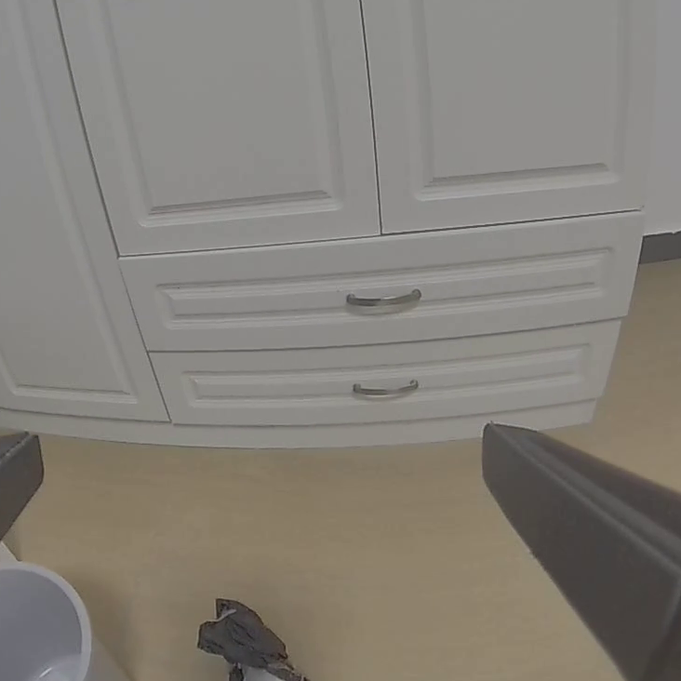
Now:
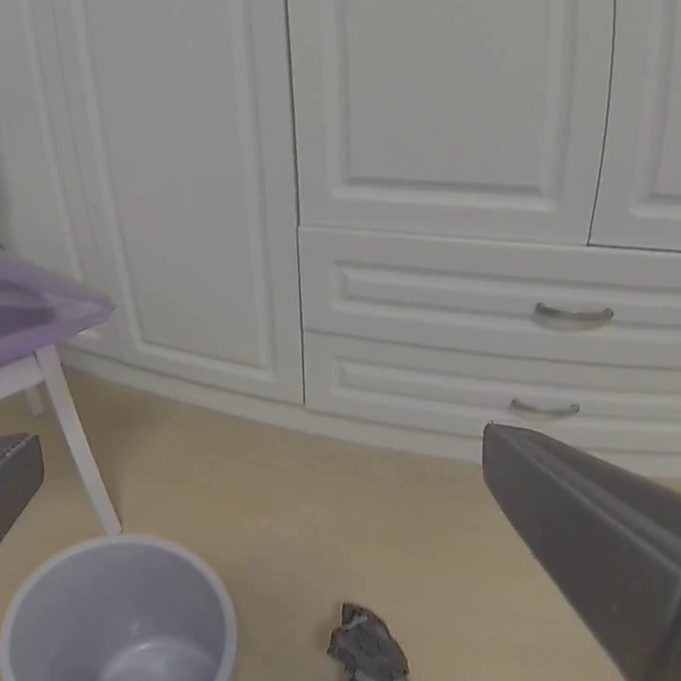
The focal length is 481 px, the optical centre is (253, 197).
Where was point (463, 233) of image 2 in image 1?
[264, 241]
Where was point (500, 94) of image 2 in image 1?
[268, 111]
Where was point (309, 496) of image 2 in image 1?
[187, 504]
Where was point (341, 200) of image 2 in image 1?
[150, 228]
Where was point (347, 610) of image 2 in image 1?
[219, 605]
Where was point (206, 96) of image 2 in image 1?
[15, 150]
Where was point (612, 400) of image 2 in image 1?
[449, 370]
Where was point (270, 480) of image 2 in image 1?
[150, 495]
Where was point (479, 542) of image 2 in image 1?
[349, 522]
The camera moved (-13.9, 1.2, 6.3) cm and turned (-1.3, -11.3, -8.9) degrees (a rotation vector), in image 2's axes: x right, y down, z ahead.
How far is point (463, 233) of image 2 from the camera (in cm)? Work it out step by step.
Match in image 1: (264, 241)
Lens distortion: too large to triangulate
Depth ≈ 61.0 cm
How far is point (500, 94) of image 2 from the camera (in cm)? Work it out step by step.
Match in image 1: (268, 111)
Lens distortion: too large to triangulate
Depth ≈ 53.5 cm
